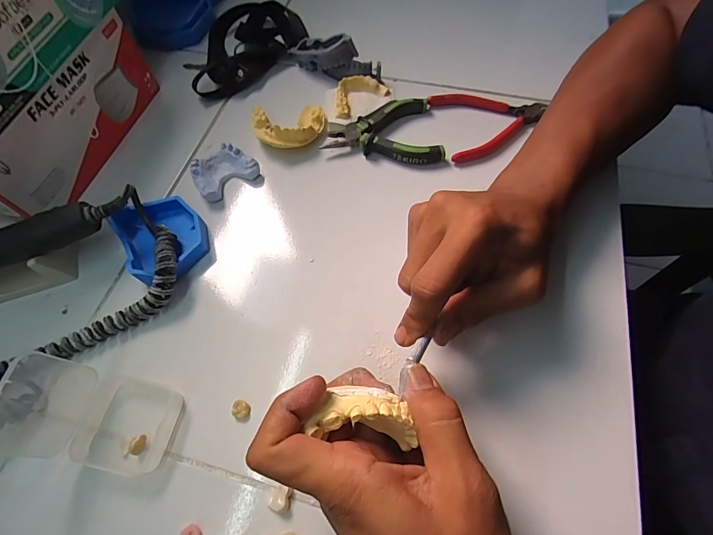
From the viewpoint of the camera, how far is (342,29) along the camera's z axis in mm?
924

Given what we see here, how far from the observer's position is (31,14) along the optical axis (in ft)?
0.880

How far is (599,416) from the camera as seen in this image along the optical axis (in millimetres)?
246

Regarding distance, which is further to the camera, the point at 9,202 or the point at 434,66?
the point at 434,66

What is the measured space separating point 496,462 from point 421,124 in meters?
0.312

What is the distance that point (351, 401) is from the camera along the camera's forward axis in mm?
201

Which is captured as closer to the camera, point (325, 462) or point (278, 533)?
point (325, 462)

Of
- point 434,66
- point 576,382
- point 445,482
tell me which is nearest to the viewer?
point 445,482

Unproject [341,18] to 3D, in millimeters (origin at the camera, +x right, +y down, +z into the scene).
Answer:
(-35, -598, 882)

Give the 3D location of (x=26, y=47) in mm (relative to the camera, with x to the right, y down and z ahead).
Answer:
(-241, -161, 268)

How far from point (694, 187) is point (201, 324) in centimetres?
155.6

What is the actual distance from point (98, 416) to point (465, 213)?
0.941 ft

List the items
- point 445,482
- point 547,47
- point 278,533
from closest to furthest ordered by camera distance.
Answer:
1. point 445,482
2. point 278,533
3. point 547,47

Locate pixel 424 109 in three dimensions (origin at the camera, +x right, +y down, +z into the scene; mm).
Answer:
(71, -165, 383)

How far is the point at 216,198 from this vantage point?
0.339 metres

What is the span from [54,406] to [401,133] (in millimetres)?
376

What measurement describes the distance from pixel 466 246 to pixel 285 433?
0.449 ft

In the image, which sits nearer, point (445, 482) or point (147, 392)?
point (445, 482)

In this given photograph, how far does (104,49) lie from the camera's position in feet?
1.098

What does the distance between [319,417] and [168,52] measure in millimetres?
468

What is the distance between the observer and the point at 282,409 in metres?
0.186

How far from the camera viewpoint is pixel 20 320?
0.982 ft

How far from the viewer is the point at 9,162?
0.930 ft
